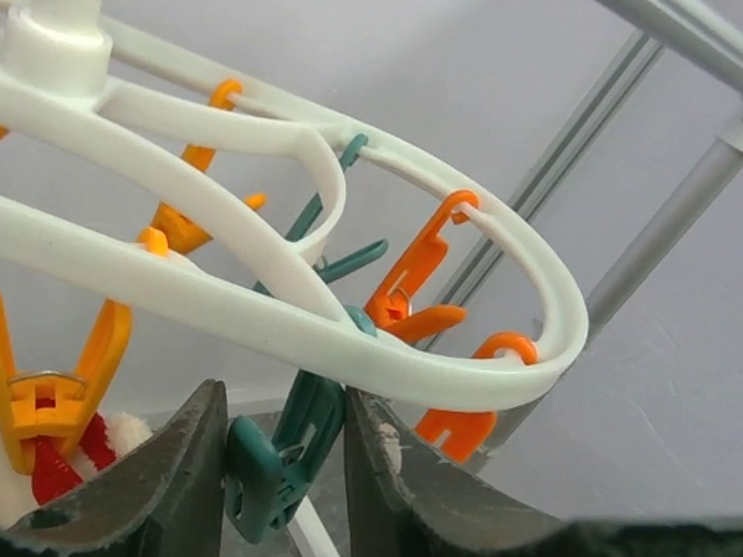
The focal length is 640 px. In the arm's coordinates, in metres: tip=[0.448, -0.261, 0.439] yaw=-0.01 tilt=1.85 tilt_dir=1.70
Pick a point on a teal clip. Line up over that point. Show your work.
Teal clip: at (272, 465)
Where the gripper would land: (285, 392)
Offset right in the picture ≈ 0.000 m
Offset up in the picture ≈ -0.017 m
Picture right, in the arm's axes = (cos(yaw), sin(yaw)) = (cos(-0.01), sin(-0.01)) = (1.000, -0.010)
Picture up, in the arm's axes = (-sin(yaw), cos(yaw)) = (0.010, 1.000)
Move = offset right · picture right + offset up · picture up = 0.000 · (1.000, -0.010) + (-0.017) · (0.010, 1.000) = (0.000, -0.017) m
New position = tip + move = (0.448, -0.261) + (0.000, -0.017) = (0.448, -0.278) m
Length of the move = √(0.000² + (-0.017)²) = 0.017 m
Lined up already (within 0.02 m)? 0.017 < 0.02, so yes
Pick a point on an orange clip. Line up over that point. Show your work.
Orange clip: at (468, 425)
Where the gripper would land: (285, 392)
Offset right in the picture ≈ 0.041 m
Offset up in the picture ≈ -0.005 m
Picture right, in the arm's axes = (cos(yaw), sin(yaw)) = (cos(-0.01), sin(-0.01)) = (1.000, -0.010)
Picture up, in the arm's axes = (-sin(yaw), cos(yaw)) = (0.010, 1.000)
Move = offset right · picture right + offset up · picture up = 0.041 · (1.000, -0.010) + (-0.005) · (0.010, 1.000) = (0.041, -0.005) m
New position = tip + move = (0.448, -0.261) + (0.041, -0.005) = (0.489, -0.266) m
Length of the move = √(0.041² + (-0.005)²) = 0.041 m
Lined up already (within 0.02 m)? 0.041 ≥ 0.02, so no
